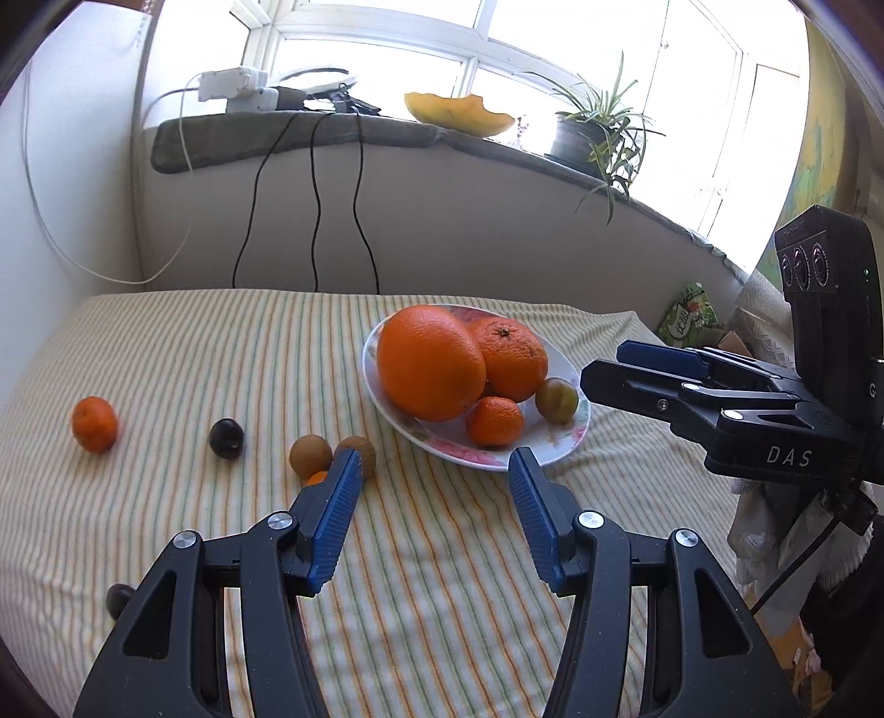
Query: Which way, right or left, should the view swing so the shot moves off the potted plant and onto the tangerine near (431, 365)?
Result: left
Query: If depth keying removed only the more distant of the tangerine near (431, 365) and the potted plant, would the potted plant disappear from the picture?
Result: yes
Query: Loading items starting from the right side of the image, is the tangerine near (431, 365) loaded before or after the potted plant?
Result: after
